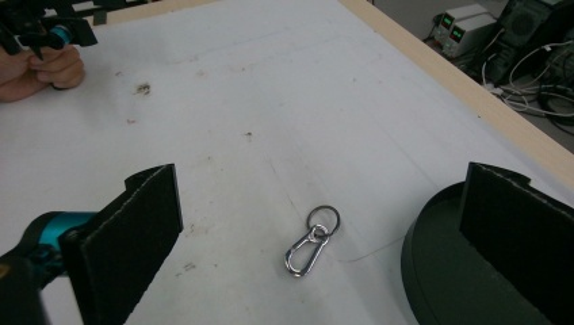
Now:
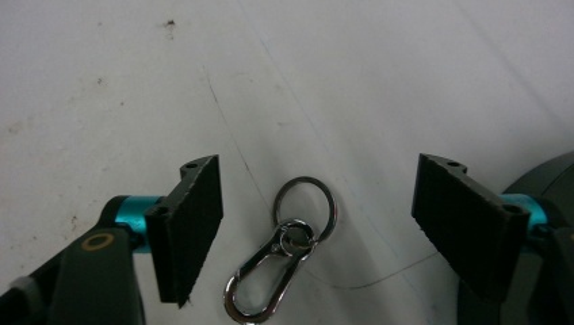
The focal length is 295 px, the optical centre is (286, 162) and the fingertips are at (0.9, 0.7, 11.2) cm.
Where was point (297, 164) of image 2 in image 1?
[317, 201]
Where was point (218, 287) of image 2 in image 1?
[277, 260]
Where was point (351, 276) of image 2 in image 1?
[347, 255]
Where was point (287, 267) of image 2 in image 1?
[315, 248]
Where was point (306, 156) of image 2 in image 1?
[322, 198]
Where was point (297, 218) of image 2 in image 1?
[319, 224]
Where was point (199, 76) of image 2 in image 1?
[265, 159]
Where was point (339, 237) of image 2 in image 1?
[340, 236]
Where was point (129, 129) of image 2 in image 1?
[226, 182]
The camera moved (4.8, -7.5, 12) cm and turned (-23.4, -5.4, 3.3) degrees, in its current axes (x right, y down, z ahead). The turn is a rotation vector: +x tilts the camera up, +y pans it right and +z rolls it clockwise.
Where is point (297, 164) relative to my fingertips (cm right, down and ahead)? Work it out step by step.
In image 1: (317, 201)
Lens distortion: small
Without the rotation = (317, 201) rotated by (23.4, 5.4, -3.3) degrees = (346, 75)
Disparity in y = 75 - 164 = -89 px
Pixels from centre = 75 - 162 = -87 px
Depth = (focal length · move down - pixels from centre · move ahead) / disparity = (295 · (-7.5) - (-87) · 12) / (-89) = (-2212.5 - (-1044)) / (-89) = -1168.5 / (-89) = 13.1 cm
Right of the camera = (x - centre x) · depth / focal length = (297 - 286) · 13.1 / 295 = 0.5 cm
Down from the camera = (y - centre y) · depth / focal length = (164 - 162) · 13.1 / 295 = 0.1 cm
Offset = (right, down, depth) - fingertips = (0.5, 0.1, 13.1) - (0.9, 0.7, 11.2) = (-0.4, -0.6, 1.9) cm
Is that point where the fingertips would close? no
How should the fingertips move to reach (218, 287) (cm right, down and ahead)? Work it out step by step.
In image 1: (277, 260)
Lens distortion: small
Without the rotation = (277, 260) rotated by (23.4, 5.4, -3.3) degrees = (307, 136)
Disparity in y = 136 - 287 = -151 px
Pixels from centre = 136 - 162 = -26 px
Depth = (focal length · move down - pixels from centre · move ahead) / disparity = (295 · (-7.5) - (-26) · 12) / (-151) = (-2212.5 - (-312)) / (-151) = -1900.5 / (-151) = 12.6 cm
Right of the camera = (x - centre x) · depth / focal length = (218 - 286) · 12.6 / 295 = -2.9 cm
Down from the camera = (y - centre y) · depth / focal length = (287 - 162) · 12.6 / 295 = 5.3 cm
Offset = (right, down, depth) - fingertips = (-2.9, 5.3, 12.6) - (0.9, 0.7, 11.2) = (-3.8, 4.6, 1.4) cm
Is that point where the fingertips would close? no
